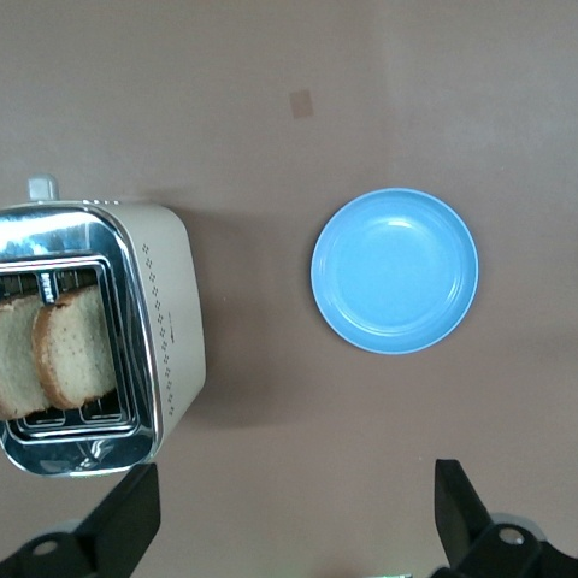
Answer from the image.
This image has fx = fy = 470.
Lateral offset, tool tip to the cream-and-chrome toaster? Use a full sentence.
The left-right offset of the cream-and-chrome toaster with respect to the end effector is 22.5cm left.
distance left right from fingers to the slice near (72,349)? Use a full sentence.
Compared with the fingertips, the slice near (72,349) sits off to the side by 20.5cm left.
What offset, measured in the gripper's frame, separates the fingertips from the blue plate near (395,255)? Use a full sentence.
The displacement from the fingertips to the blue plate in the end-effector frame is 9.0cm right, 7.3cm up and 40.7cm forward.
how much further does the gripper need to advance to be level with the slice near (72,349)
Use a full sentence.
In the pointing direction, the distance still to close between the jaws and the slice near (72,349) is 22.6cm.
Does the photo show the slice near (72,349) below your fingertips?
No.
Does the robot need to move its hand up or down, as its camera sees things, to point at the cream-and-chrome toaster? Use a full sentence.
Per the wrist feed, pointing the jaws at the cream-and-chrome toaster needs a move up.
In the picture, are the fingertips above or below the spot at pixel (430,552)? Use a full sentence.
In the picture, the fingertips are above the spot at pixel (430,552).
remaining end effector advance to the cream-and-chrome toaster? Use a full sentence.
Looking down the gripper's axis, the fingertips are behind the cream-and-chrome toaster by 23.2cm.
